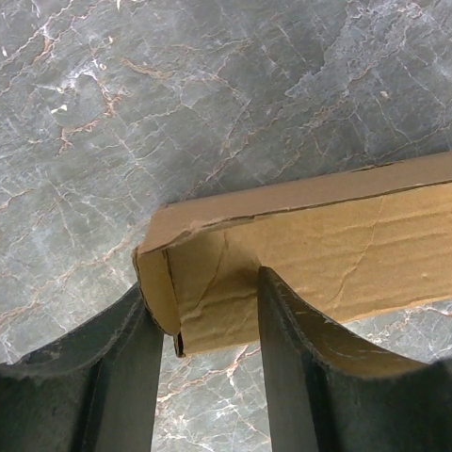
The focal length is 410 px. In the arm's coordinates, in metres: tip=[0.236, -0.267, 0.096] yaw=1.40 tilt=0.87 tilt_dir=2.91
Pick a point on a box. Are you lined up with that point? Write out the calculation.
Box: at (425, 230)
Spot straight below the gripper: (211, 277)
Error right in the picture ~ 0.079 m
Error up in the picture ~ 0.016 m
Picture right, in the arm's axes = (cos(yaw), sin(yaw)) = (cos(1.40), sin(1.40)) = (0.170, 0.985)
Picture up, in the arm's axes = (-sin(yaw), cos(yaw)) = (-0.985, 0.170)
Move = error right * picture right + error up * picture up = 0.079 * (0.170, 0.985) + 0.016 * (-0.985, 0.170) = (-0.002, 0.081) m
Goal = tip + move = (0.236, -0.267) + (-0.002, 0.081) = (0.234, -0.186) m
Length of the move = sqrt((-0.002)**2 + 0.081**2) = 0.081 m
Lined up (within 0.02 m)? 0.081 >= 0.02, so no
